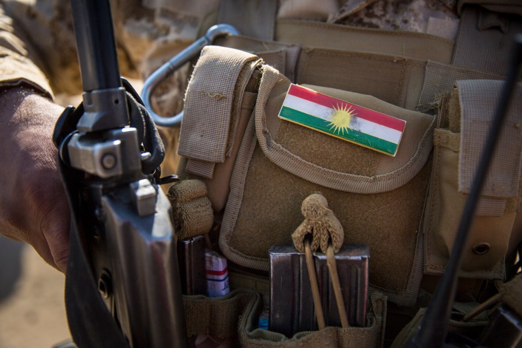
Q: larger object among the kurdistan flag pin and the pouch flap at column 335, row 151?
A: The pouch flap
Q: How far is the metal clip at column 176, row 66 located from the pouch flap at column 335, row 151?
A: 15.0 cm
